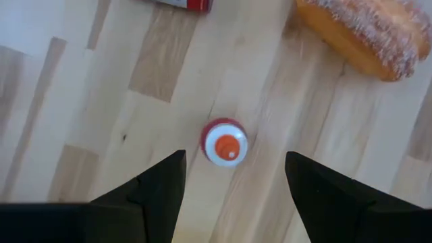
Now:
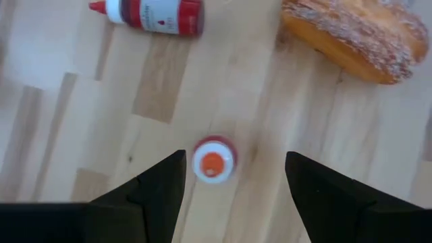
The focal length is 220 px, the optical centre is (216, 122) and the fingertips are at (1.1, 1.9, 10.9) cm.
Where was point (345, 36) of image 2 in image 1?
[360, 29]
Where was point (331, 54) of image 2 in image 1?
[339, 46]
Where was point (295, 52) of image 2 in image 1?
[302, 41]
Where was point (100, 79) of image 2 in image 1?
[93, 48]
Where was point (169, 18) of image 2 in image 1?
out of view
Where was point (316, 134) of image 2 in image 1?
[315, 126]
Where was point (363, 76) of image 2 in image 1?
[366, 71]
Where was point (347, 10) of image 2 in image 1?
[366, 2]
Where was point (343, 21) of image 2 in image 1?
[361, 13]
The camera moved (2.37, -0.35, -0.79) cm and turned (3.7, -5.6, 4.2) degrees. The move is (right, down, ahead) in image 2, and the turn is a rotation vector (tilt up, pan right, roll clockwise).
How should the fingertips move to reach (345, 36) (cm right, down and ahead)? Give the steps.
Match in image 1: (360, 29)
Lens distortion: small
Without the rotation = (360, 29) rotated by (-3.7, 5.6, -4.2) degrees = (381, 28)
Shift in x = 381 - 345 = 36 px
Pixels from centre = 381 - 216 = 165 px
Depth = (focal length * move right - pixels from centre * move ahead) / shift = (220 * 2.37 - 165 * (-0.79)) / 36 = (521.4 - (-130.35)) / 36 = 651.75 / 36 = 18.1 cm
Right of the camera ≈ 10.7 cm
Down from the camera ≈ -7.2 cm
Offset = (right, down, depth) - fingertips = (10.7, -7.2, 18.1) - (1.1, 1.9, 10.9) = (9.6, -9.1, 7.2) cm
Between the fingers? no
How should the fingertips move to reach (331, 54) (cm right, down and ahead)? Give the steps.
Match in image 1: (339, 46)
Lens distortion: small
Without the rotation = (339, 46) rotated by (-3.7, 5.6, -4.2) degrees = (360, 48)
Shift in x = 360 - 331 = 29 px
Pixels from centre = 360 - 216 = 144 px
Depth = (focal length * move right - pixels from centre * move ahead) / shift = (220 * 2.37 - 144 * (-0.79)) / 29 = (521.4 - (-113.76)) / 29 = 635.16 / 29 = 21.9 cm
Right of the camera = (x - centre x) * depth / focal length = (331 - 216) * 21.9 / 220 = 11.4 cm
Down from the camera = (y - centre y) * depth / focal length = (54 - 122) * 21.9 / 220 = -6.8 cm
Offset = (right, down, depth) - fingertips = (11.4, -6.8, 21.9) - (1.1, 1.9, 10.9) = (10.3, -8.7, 11.0) cm
Between the fingers? no
